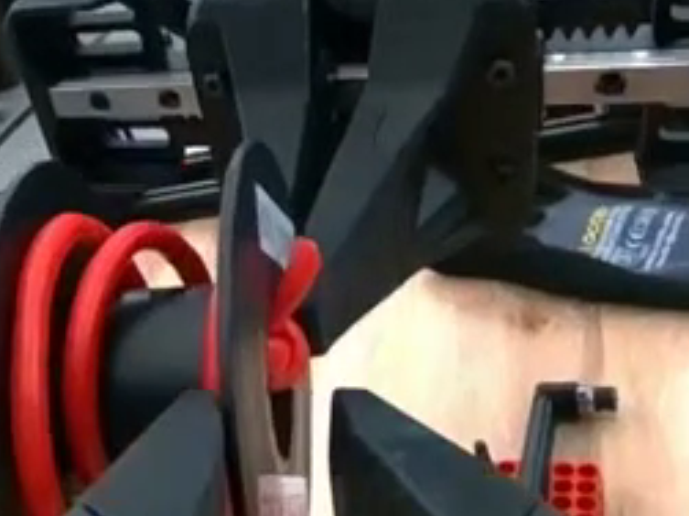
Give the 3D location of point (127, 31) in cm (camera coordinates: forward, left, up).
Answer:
(21.9, 5.5, 5.7)

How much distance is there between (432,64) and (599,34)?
0.145ft

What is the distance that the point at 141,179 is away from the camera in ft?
0.791

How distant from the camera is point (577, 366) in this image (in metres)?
0.414

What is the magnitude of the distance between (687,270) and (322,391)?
6.84 inches

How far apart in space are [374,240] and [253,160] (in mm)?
44

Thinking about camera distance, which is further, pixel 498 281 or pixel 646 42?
pixel 498 281

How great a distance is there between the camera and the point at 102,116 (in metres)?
0.227

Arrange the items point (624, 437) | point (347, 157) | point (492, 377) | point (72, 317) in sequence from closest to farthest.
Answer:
point (72, 317), point (347, 157), point (624, 437), point (492, 377)

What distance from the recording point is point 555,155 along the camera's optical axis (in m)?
0.564

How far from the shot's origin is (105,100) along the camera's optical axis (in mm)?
223

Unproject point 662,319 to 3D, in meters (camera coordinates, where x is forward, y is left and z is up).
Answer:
(0.428, -0.139, -0.028)

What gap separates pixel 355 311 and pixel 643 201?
0.350 meters

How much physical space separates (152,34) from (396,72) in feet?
0.235

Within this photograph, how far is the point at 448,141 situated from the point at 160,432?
0.121 metres

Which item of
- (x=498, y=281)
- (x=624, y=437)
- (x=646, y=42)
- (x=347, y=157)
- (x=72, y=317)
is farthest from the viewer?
(x=498, y=281)

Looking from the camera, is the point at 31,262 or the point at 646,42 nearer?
the point at 31,262

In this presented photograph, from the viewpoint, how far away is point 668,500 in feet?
1.124

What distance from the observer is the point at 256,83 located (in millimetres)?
187

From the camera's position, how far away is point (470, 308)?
1.540ft

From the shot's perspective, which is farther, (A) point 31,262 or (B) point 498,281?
(B) point 498,281

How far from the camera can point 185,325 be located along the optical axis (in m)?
0.126

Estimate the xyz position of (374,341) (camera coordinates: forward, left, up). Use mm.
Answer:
(464, -13, -43)
